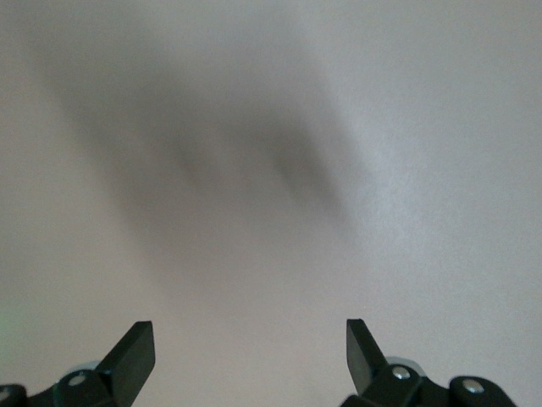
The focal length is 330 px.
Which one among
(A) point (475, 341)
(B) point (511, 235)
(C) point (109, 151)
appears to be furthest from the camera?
(C) point (109, 151)

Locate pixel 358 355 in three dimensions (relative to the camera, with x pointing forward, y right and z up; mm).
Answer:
(127, 33, -59)

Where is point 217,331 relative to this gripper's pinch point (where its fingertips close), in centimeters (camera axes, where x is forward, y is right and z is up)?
(20.3, -5.2, -8.3)

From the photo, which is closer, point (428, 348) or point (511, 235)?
point (511, 235)

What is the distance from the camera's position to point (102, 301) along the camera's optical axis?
0.39m

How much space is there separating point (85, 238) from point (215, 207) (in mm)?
169

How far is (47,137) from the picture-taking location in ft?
1.22

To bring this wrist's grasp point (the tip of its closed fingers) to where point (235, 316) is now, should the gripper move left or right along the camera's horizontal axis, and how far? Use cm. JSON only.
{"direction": "left", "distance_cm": 3.0}

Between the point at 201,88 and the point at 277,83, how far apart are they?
7.7cm

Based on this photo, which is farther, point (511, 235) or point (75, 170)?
point (75, 170)

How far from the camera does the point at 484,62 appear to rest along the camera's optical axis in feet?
0.90

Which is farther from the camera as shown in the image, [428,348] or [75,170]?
[75,170]

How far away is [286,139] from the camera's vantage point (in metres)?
0.32

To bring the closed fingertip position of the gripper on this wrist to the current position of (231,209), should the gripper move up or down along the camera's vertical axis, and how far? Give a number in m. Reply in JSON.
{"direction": "up", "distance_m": 0.055}

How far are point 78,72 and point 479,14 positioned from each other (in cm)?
39.3

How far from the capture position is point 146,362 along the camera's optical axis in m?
0.14

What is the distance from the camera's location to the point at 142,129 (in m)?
0.35

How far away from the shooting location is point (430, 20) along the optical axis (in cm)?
27.8

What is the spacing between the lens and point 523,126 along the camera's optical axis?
27.7cm

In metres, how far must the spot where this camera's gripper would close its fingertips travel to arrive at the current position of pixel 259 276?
0.18

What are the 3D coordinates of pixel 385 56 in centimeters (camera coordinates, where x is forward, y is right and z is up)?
(28.9, 10.0, 13.2)

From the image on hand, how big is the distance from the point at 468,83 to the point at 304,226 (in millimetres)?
193

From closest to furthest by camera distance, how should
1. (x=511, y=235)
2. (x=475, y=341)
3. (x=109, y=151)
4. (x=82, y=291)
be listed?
(x=511, y=235), (x=475, y=341), (x=109, y=151), (x=82, y=291)

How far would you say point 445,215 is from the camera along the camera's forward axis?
11.83 inches

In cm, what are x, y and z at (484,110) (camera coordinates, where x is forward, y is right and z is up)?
(28.0, 18.3, 8.1)

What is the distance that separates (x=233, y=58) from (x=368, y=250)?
228 millimetres

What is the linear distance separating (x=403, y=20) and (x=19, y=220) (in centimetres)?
47.4
